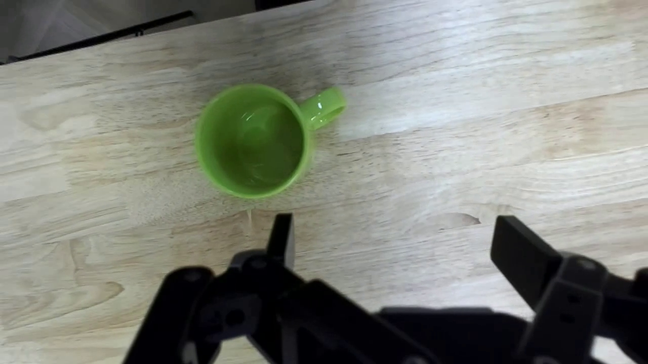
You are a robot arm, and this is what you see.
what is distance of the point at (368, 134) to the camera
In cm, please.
About 36.3 cm
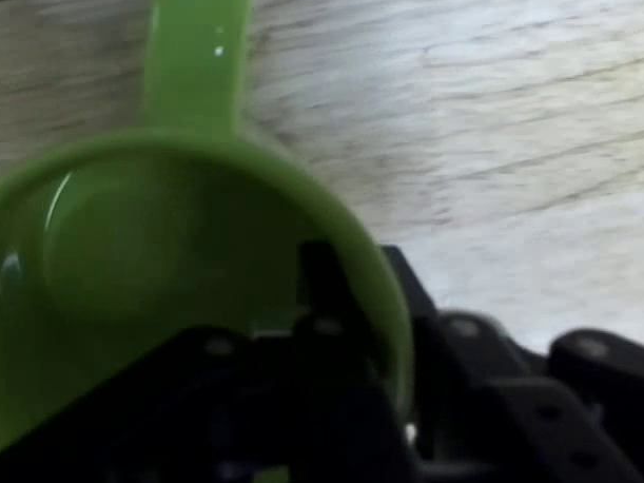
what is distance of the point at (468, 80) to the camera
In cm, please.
About 21.9 cm
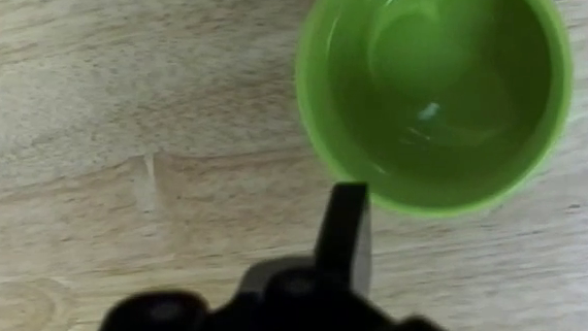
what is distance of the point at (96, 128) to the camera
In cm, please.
About 36.9 cm
